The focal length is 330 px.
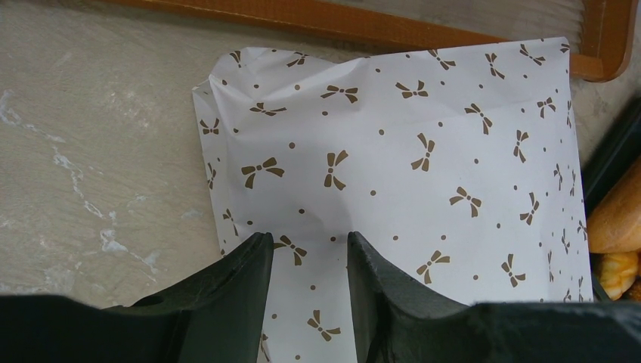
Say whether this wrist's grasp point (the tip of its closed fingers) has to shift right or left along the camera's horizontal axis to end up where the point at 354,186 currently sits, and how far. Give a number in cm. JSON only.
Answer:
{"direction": "right", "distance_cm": 2.1}

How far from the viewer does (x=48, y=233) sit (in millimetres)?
184

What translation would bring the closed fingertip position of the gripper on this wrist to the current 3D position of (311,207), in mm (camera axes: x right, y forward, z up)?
(1, 0, 14)

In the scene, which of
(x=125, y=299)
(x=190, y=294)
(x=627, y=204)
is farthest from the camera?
(x=627, y=204)

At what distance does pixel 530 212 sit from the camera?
17.9cm

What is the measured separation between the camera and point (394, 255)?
15.7 centimetres

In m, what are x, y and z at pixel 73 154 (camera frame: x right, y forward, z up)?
(-0.144, 0.184, 0.017)

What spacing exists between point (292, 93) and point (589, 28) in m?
0.36

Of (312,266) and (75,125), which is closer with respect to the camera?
(312,266)

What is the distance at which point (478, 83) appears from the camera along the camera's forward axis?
0.593ft

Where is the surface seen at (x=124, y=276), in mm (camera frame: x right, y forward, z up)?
(-126, 202, -57)

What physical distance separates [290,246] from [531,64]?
0.596 feet

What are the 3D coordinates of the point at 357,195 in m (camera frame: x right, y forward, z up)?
(0.015, 0.150, -0.005)

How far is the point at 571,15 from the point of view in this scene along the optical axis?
32.8cm

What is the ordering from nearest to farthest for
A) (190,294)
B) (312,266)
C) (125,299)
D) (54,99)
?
(190,294) < (312,266) < (54,99) < (125,299)

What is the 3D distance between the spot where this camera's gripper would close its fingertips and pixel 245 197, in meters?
0.03

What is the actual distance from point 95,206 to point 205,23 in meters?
0.13

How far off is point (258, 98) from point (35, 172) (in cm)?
13.6

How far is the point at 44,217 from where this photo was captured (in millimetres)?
183

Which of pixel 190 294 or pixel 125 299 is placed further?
pixel 125 299

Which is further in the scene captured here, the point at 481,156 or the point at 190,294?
the point at 481,156

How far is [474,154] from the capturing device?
0.17m

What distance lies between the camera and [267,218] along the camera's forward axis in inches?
5.90

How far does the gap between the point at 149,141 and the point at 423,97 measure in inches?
6.39

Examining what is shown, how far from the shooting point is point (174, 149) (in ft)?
0.67

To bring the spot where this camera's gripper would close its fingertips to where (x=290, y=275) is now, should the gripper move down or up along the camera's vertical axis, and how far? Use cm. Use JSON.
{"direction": "down", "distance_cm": 1.9}

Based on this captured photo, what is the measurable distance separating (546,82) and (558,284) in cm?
12.2
